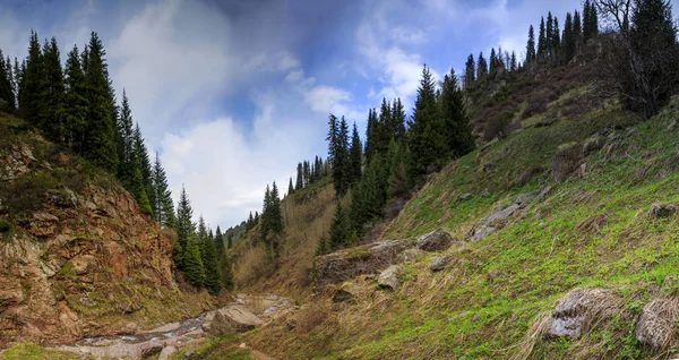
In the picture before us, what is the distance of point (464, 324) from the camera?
540 cm

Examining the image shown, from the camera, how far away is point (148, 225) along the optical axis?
3591 centimetres

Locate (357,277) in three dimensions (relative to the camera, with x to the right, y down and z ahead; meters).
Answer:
(0.54, 3.02, 10.35)

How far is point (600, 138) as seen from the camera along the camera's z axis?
13.3 meters

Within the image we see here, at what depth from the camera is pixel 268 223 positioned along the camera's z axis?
76.4 metres

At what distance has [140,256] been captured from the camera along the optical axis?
3200cm

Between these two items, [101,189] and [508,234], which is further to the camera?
[101,189]

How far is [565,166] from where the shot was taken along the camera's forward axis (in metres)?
12.9

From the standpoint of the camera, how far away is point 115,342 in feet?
72.0

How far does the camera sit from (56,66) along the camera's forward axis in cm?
3288

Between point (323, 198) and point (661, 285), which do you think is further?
point (323, 198)

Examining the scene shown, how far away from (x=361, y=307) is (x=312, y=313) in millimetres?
1601

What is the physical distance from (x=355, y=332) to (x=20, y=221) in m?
25.9

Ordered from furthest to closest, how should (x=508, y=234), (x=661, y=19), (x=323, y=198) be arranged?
(x=323, y=198), (x=661, y=19), (x=508, y=234)

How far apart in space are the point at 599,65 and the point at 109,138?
3989 centimetres

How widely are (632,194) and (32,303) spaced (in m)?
29.0

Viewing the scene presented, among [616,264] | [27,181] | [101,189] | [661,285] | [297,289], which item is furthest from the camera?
[297,289]

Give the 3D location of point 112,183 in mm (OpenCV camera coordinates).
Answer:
(-21223, 370, 31359)

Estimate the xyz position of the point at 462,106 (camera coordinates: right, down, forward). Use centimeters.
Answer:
(1219, -725, 3328)

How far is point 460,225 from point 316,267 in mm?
7129

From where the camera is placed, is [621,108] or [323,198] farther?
[323,198]

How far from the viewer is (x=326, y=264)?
39.5 ft

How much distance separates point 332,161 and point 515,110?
35.5m
